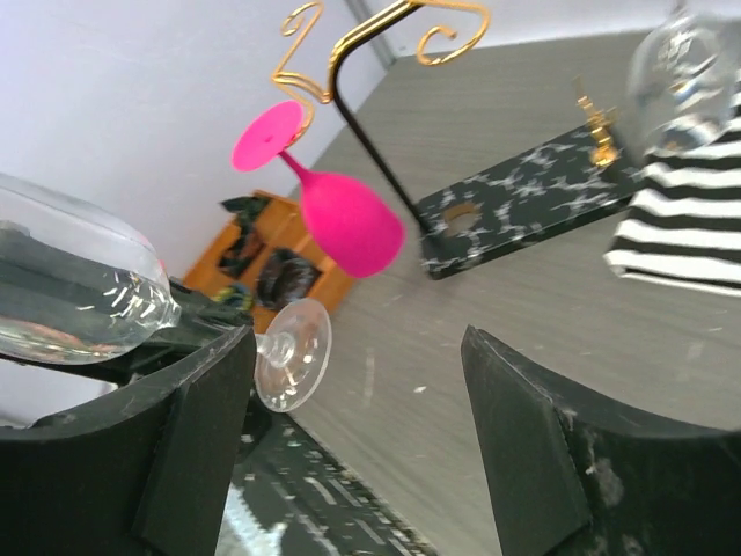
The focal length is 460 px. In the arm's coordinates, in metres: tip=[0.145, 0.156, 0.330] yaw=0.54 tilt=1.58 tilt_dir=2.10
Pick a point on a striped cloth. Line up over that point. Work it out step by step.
Striped cloth: at (677, 238)
Where the gripper would land: (568, 531)
Gap right in the picture ~ 0.171 m
Gap up in the picture ~ 0.229 m
Picture right, in the arm's axes = (cos(yaw), sin(yaw)) = (cos(0.54), sin(0.54)) = (0.858, 0.514)
Picture up, in the arm's axes = (-sin(yaw), cos(yaw)) = (-0.514, 0.858)
Move = gap right * picture right + gap up * picture up = 0.171 * (0.858, 0.514) + 0.229 * (-0.514, 0.858) = (0.029, 0.284) m
Target = tip + move = (0.145, 0.156) + (0.029, 0.284) = (0.174, 0.440) m
Distance to move = sqrt(0.029**2 + 0.284**2) = 0.285 m
Lined up before moving (within 0.02 m)? 0.285 >= 0.02, so no
